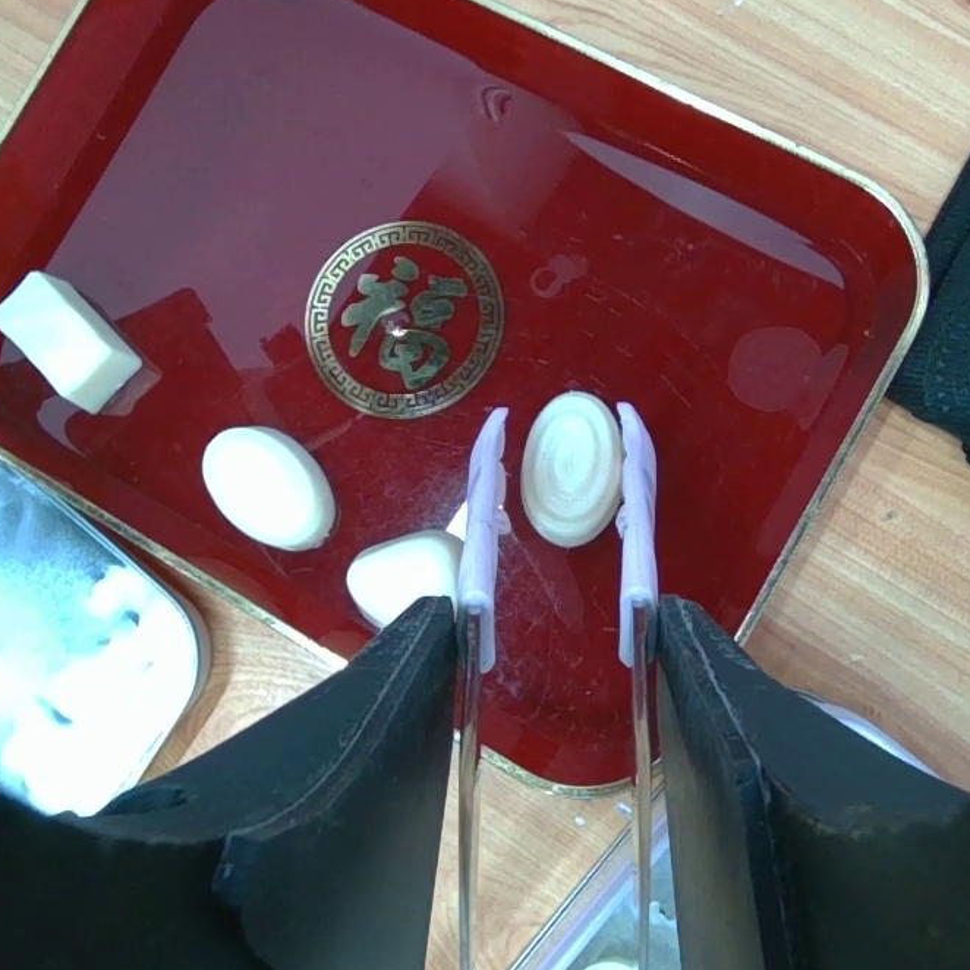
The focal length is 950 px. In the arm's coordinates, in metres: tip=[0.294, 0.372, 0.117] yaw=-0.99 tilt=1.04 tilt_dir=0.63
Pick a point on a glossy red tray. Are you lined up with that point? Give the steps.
Glossy red tray: pixel (274, 142)
Going straight down, the gripper lands at: (589, 638)
Offset right in the picture ~ -0.087 m
Offset up in the picture ~ 0.141 m
Picture right, in the arm's axes = (cos(yaw), sin(yaw)) = (cos(-0.99), sin(-0.99)) = (0.549, -0.836)
Picture up, in the arm's axes = (-sin(yaw), cos(yaw)) = (0.836, 0.549)
Move = offset right * picture right + offset up * picture up = -0.087 * (0.549, -0.836) + 0.141 * (0.836, 0.549) = (0.070, 0.150) m
New position = tip + move = (0.294, 0.372) + (0.070, 0.150) = (0.364, 0.522) m
Distance to move = sqrt(0.070**2 + 0.150**2) = 0.166 m
Lined up (within 0.02 m)? 0.166 >= 0.02, so no
